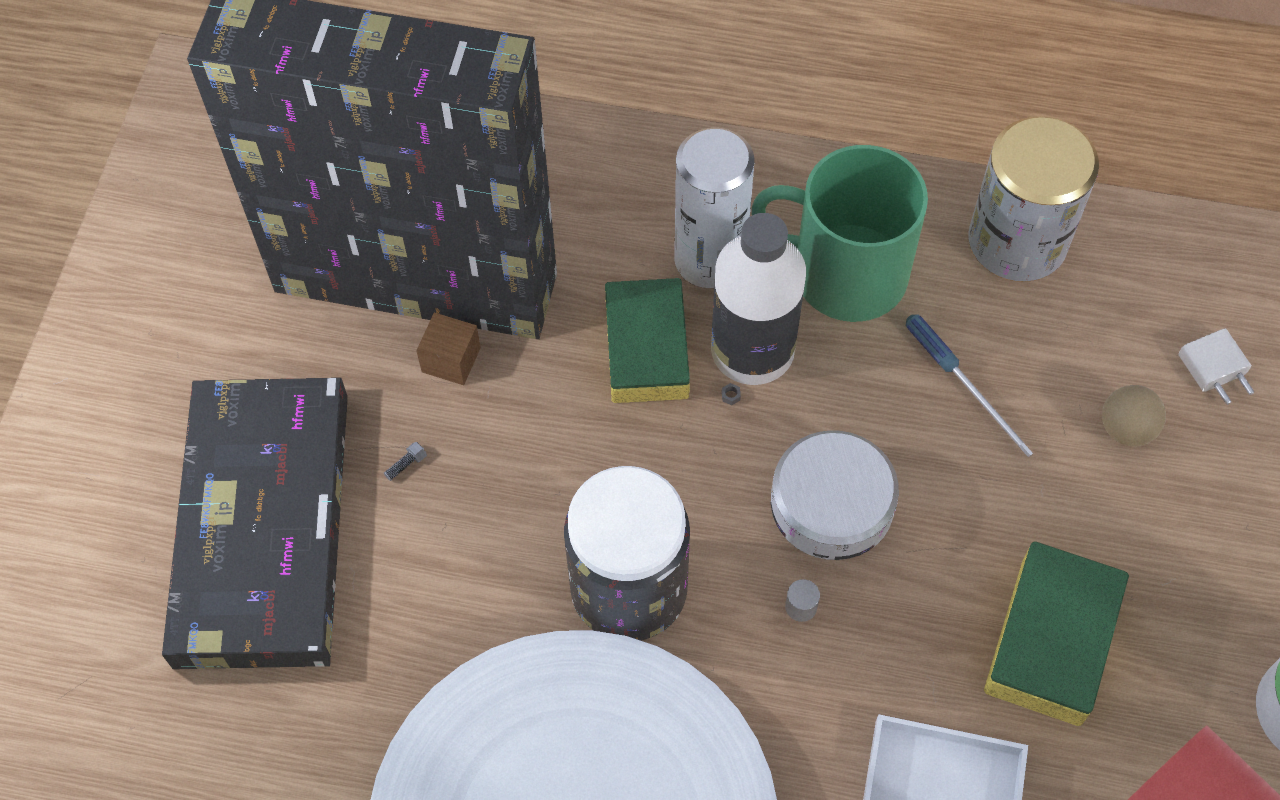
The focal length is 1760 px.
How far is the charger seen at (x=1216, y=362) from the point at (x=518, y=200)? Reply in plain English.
The distance from the charger seen at (x=1216, y=362) to the point at (x=518, y=200) is 512 millimetres.

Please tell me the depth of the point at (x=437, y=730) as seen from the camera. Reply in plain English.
Relative to the camera, the point at (x=437, y=730) sits at a depth of 1129 millimetres.

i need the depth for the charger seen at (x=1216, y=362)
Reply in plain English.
Relative to the camera, the charger seen at (x=1216, y=362) sits at a depth of 1247 millimetres.

